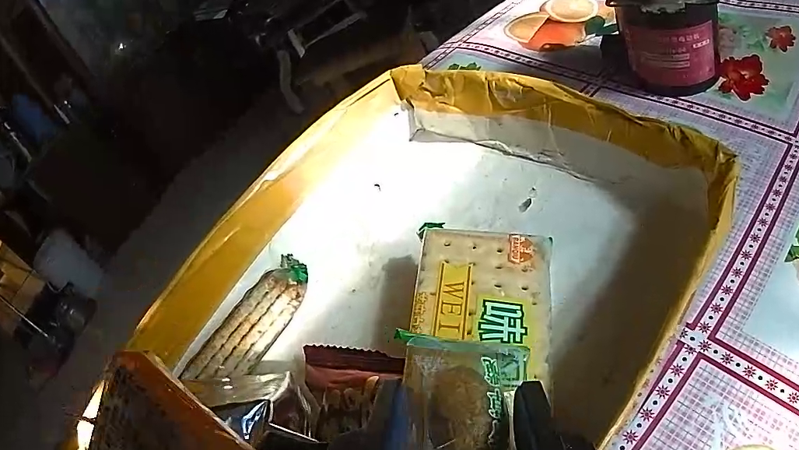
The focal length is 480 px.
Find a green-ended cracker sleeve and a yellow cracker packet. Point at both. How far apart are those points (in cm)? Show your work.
Green-ended cracker sleeve: at (262, 317), depth ≈ 18.5 cm
Yellow cracker packet: at (488, 278), depth ≈ 16.7 cm
Difference across the image ≈ 9.2 cm
Depth difference = 18.5 − 16.7 = 1.8 cm
Straight-line distance = √(difference across the image² + depth difference²) = √(9.2² + 1.8²) = 9.4 cm
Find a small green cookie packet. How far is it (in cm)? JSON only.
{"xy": [457, 410], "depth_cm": 12.6}
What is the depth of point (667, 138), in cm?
16.8
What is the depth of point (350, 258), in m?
0.23
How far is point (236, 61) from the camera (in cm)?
245.1
